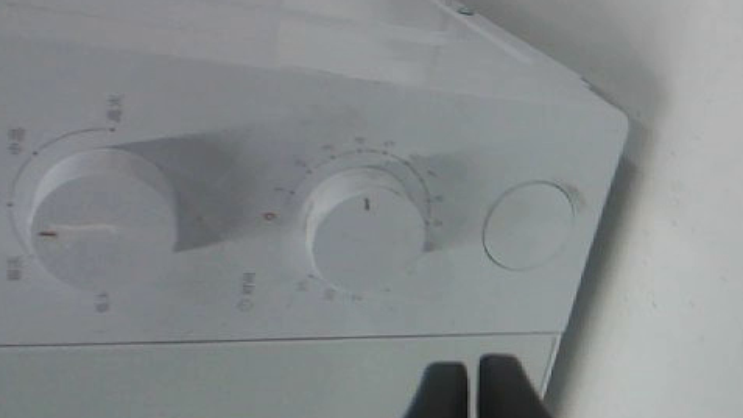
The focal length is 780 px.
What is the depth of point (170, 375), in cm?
25.2
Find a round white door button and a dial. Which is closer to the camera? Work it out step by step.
Round white door button: at (531, 223), depth: about 27.6 cm
Dial: at (365, 223), depth: about 23.6 cm
Depths: 23.6 < 27.6
Closer: dial
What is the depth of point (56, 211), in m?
0.205
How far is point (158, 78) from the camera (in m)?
0.215
